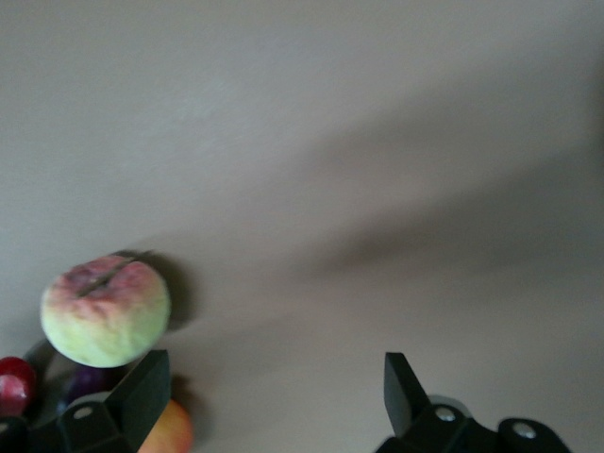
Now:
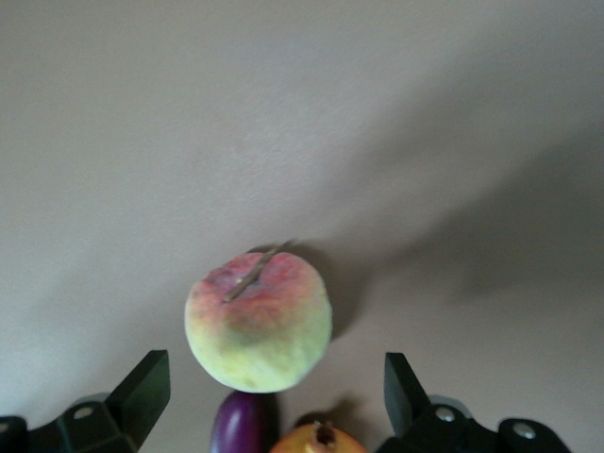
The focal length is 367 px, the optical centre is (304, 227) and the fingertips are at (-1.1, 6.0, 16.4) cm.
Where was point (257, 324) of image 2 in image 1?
[93, 319]
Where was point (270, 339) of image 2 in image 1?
[102, 331]
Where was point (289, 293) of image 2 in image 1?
[125, 299]
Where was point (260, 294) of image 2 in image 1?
[104, 296]
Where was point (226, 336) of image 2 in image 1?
[69, 324]
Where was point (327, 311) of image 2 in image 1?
[160, 314]
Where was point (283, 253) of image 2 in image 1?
[138, 262]
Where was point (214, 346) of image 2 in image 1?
[60, 329]
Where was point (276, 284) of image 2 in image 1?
[118, 289]
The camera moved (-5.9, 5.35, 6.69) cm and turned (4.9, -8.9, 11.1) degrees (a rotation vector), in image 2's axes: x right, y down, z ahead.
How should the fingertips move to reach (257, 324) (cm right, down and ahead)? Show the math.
In image 1: (93, 319)
Lens distortion: small
Corrected for the turn = (93, 319) rotated by (-4.9, 8.9, -11.1) degrees = (181, 378)
Shift in x = 181 - 257 = -76 px
Pixels from centre = 181 - 304 = -123 px
Depth = (focal length × move right - pixels from centre × move ahead) / shift = (367 × (-5.9) - (-123) × 6.69) / (-76) = (-2165.3 - (-822.87)) / (-76) = -1342.43 / (-76) = 17.7 cm
Right of the camera = (x - centre x) × depth / focal length = (257 - 304) × 17.7 / 367 = -2.3 cm
Down from the camera = (y - centre y) × depth / focal length = (324 - 227) × 17.7 / 367 = 4.7 cm
Offset = (right, down, depth) - fingertips = (-2.3, 4.7, 17.7) - (-1.1, 6.0, 16.4) = (-1.2, -1.3, 1.3) cm
Between the fingers? no
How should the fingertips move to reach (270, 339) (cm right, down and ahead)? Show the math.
In image 1: (102, 331)
Lens distortion: small
Corrected for the turn = (102, 331) rotated by (-4.9, 8.9, -11.1) degrees = (191, 388)
Shift in x = 191 - 270 = -79 px
Pixels from centre = 191 - 304 = -113 px
Depth = (focal length × move right - pixels from centre × move ahead) / shift = (367 × (-5.9) - (-113) × 6.69) / (-79) = (-2165.3 - (-755.97)) / (-79) = -1409.33 / (-79) = 17.8 cm
Right of the camera = (x - centre x) × depth / focal length = (270 - 304) × 17.8 / 367 = -1.6 cm
Down from the camera = (y - centre y) × depth / focal length = (339 - 227) × 17.8 / 367 = 5.4 cm
Offset = (right, down, depth) - fingertips = (-1.6, 5.4, 17.8) - (-1.1, 6.0, 16.4) = (-0.5, -0.6, 1.4) cm
Between the fingers? maybe
